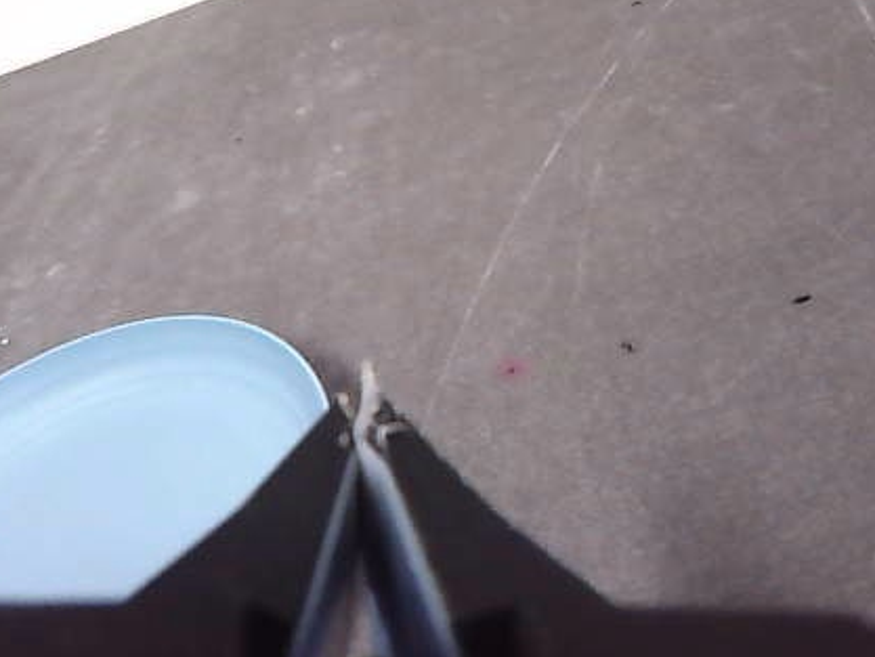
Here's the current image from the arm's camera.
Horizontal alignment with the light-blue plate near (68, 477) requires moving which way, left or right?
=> left
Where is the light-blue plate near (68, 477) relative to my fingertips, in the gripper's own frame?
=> left 0.103 m, down 0.126 m and forward 0.164 m
